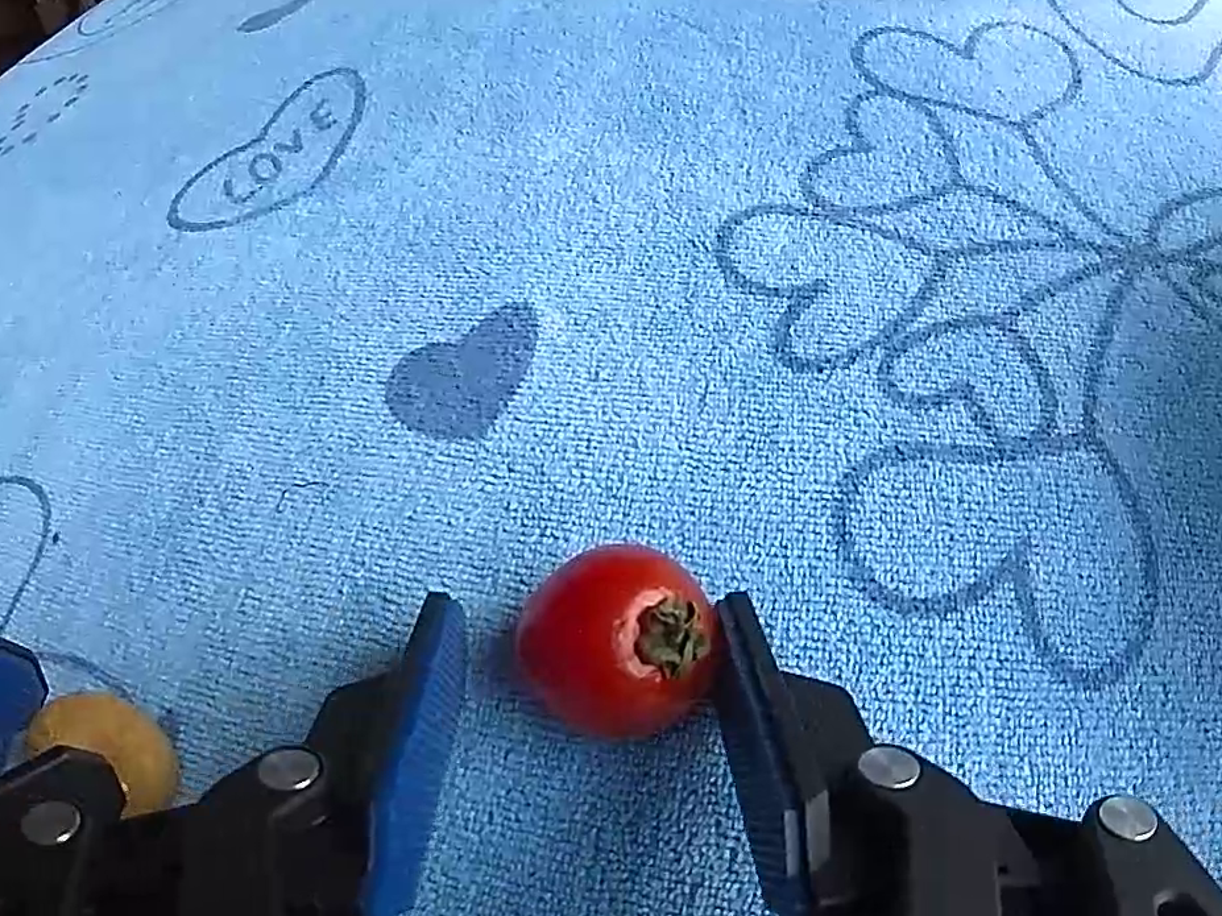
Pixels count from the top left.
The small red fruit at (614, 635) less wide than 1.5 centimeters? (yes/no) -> No
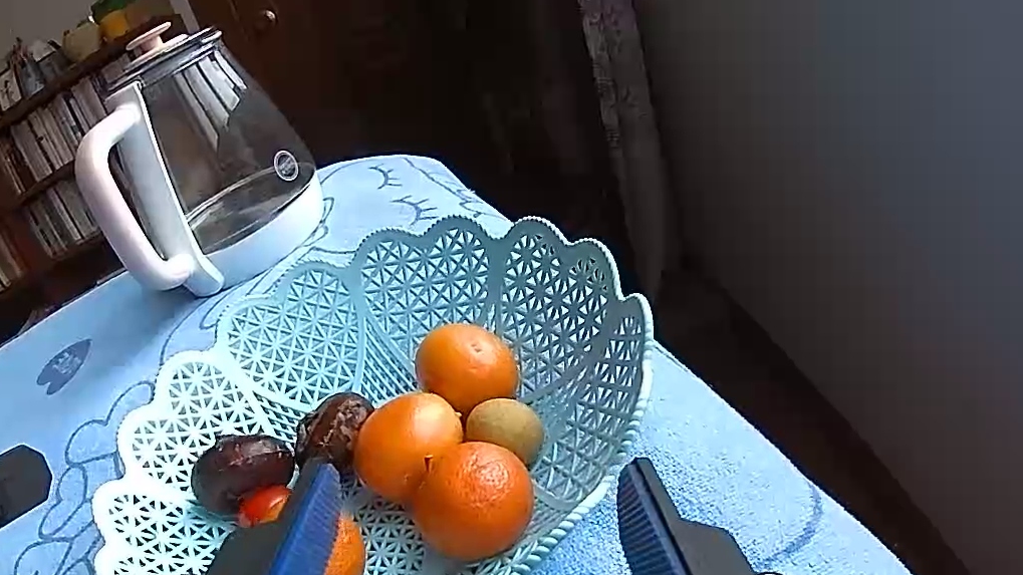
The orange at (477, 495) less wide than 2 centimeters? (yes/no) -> No
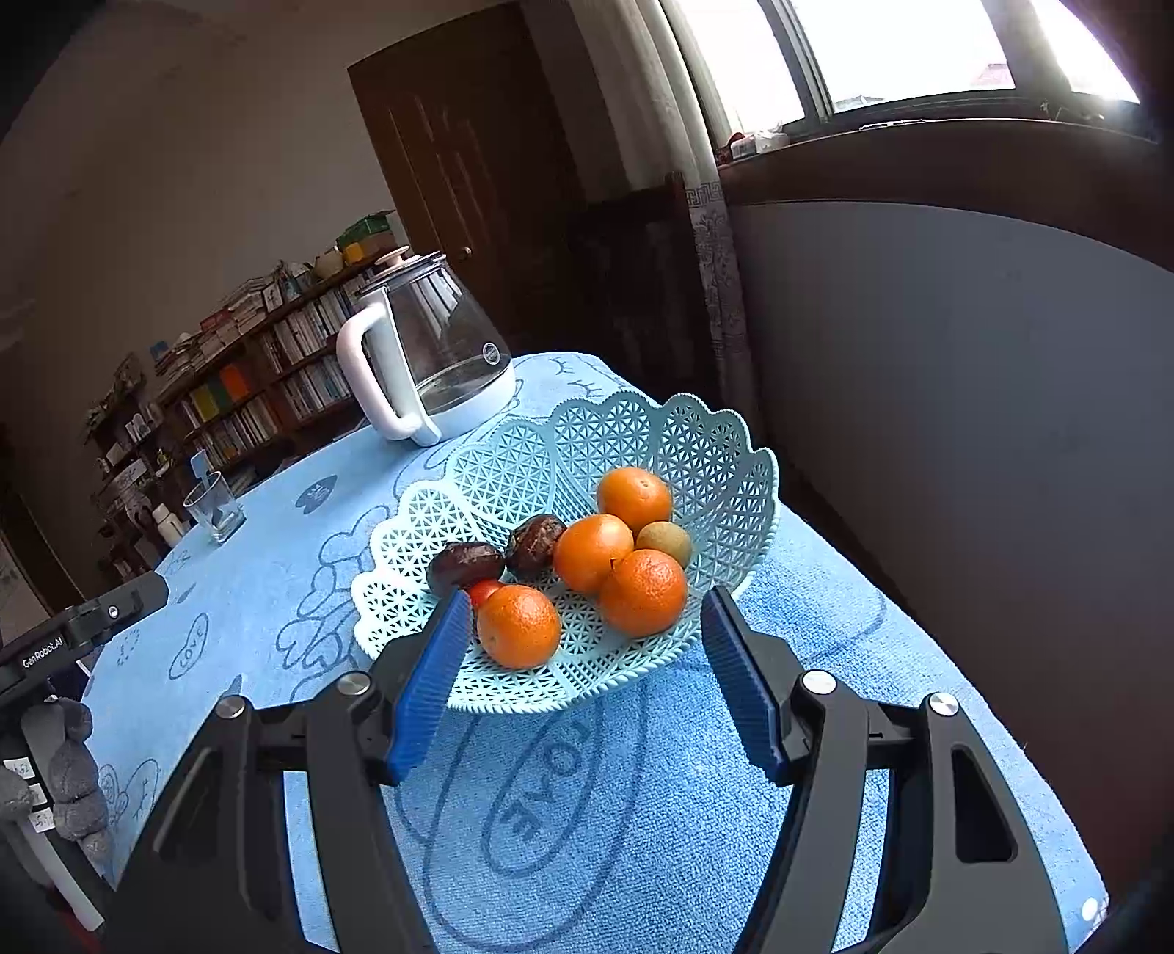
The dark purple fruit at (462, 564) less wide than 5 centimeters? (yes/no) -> Yes
